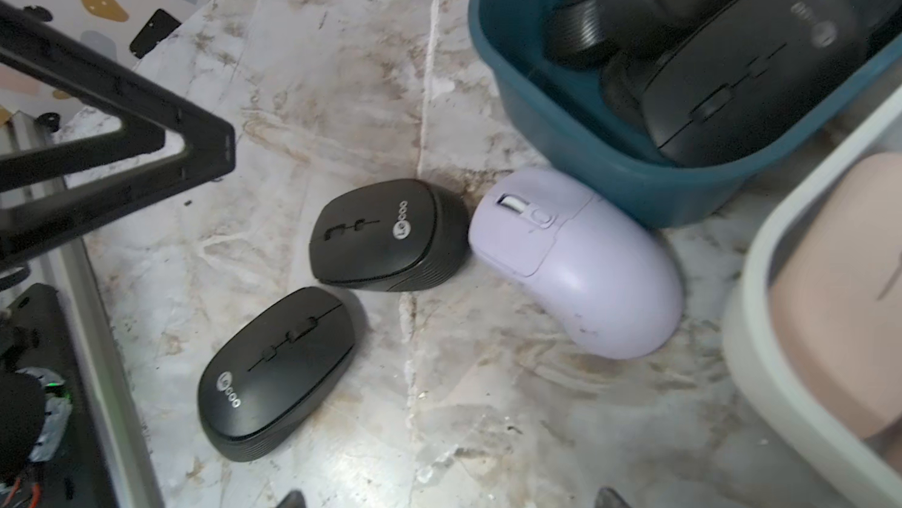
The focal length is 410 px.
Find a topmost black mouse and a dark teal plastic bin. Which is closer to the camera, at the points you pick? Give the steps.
Topmost black mouse: pixel (390, 236), depth ≈ 21.6 cm
Dark teal plastic bin: pixel (656, 206), depth ≈ 17.6 cm
Depths: 17.6 < 21.6
Closer to the camera: dark teal plastic bin
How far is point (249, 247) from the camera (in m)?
0.277
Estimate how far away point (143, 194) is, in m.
0.119
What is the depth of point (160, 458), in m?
0.245
